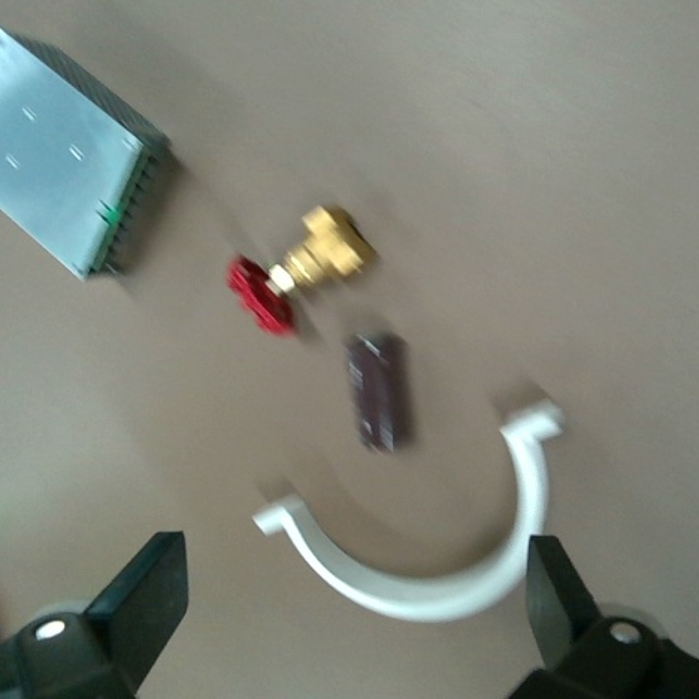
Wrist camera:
Straight-line range from the fingertips to the dark cylindrical electrolytic capacitor: 16 cm.
